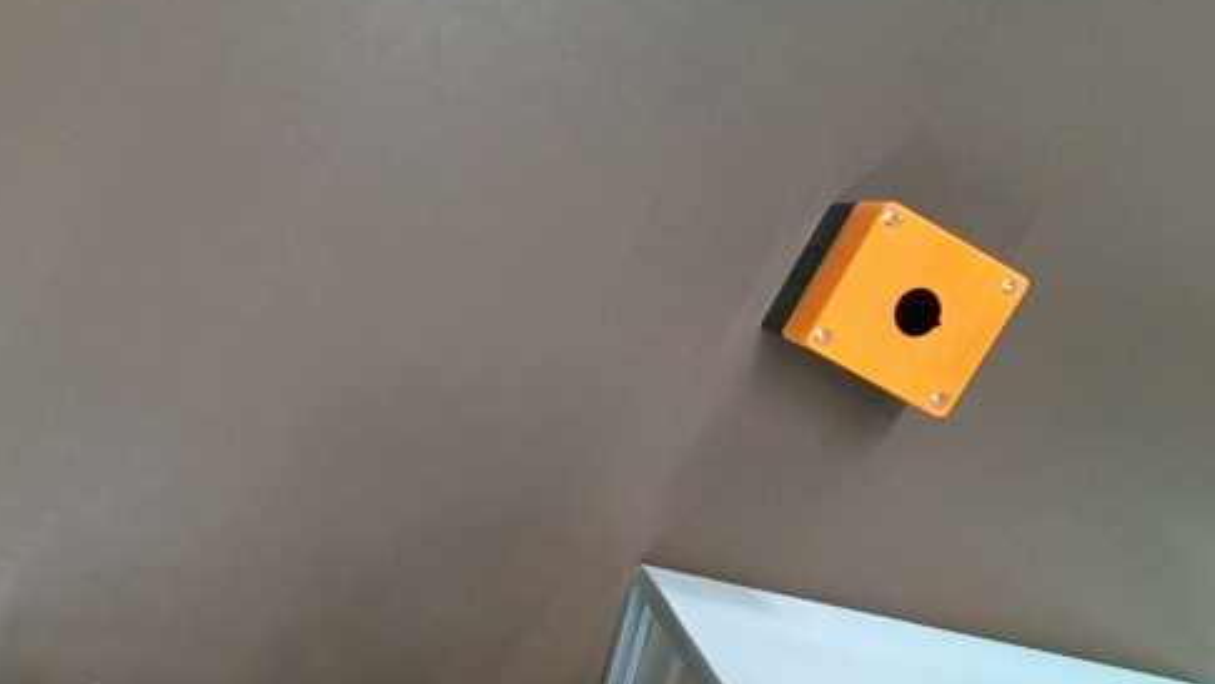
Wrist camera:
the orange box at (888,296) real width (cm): 9
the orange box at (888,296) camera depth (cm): 43
